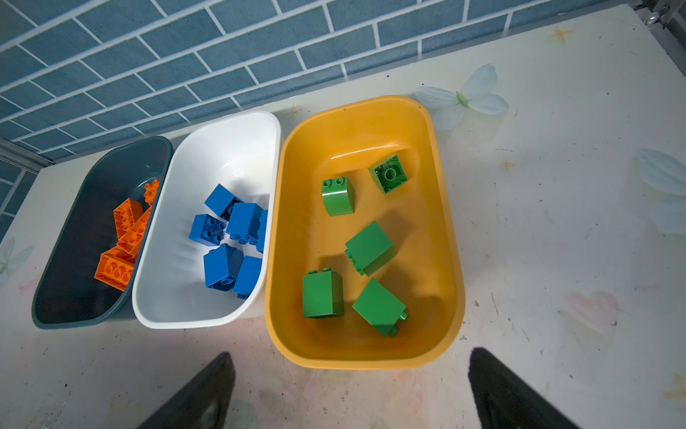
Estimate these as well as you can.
which direction in depth does the blue lego at (x=220, y=201) travel to get to the green lego at (x=377, y=304): farther from the camera or closer to it? Closer
To get to the yellow container at (x=346, y=137) in this view, which way must the blue lego at (x=220, y=201) slide, left or right? Right
Does the green lego at (x=377, y=304) appear to the left of the jaws? (yes/no) No
